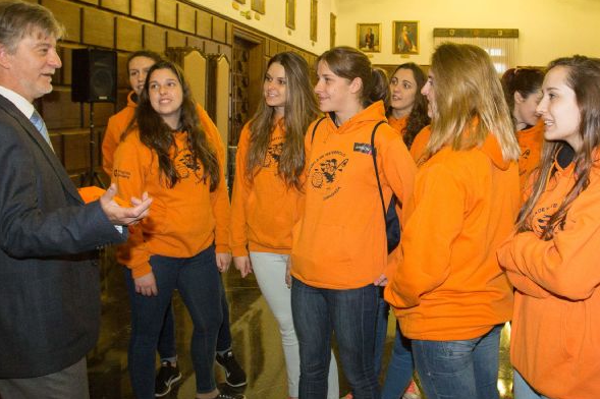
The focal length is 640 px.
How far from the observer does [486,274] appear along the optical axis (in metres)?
2.01

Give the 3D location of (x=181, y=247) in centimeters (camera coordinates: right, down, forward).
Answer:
(-54, 22, 289)

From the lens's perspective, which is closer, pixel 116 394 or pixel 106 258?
pixel 116 394

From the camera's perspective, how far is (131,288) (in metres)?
2.87

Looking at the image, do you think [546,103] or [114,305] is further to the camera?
[114,305]

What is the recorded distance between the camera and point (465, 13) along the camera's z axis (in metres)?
21.5

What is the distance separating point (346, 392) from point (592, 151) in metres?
2.24

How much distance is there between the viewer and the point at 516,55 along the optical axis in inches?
844

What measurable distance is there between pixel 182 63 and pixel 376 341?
22.5 ft

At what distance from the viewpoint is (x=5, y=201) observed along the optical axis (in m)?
1.62

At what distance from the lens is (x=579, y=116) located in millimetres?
1772

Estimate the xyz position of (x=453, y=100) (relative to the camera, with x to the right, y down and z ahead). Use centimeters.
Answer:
(47, -30, 202)

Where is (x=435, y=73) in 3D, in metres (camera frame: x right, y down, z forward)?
(0.42, -0.39, 2.06)

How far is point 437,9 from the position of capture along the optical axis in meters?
21.6

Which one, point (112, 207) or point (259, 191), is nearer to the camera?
point (112, 207)

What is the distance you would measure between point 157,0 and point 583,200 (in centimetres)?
794

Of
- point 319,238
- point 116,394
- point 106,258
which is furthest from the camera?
point 106,258

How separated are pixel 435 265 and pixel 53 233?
1.08m

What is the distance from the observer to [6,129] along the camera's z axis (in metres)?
1.67

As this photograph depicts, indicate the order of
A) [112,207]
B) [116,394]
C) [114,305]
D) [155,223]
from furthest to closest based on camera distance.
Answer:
[114,305] → [116,394] → [155,223] → [112,207]

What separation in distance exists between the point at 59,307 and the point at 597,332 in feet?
4.73

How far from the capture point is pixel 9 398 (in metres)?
1.80

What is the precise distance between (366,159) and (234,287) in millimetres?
3585
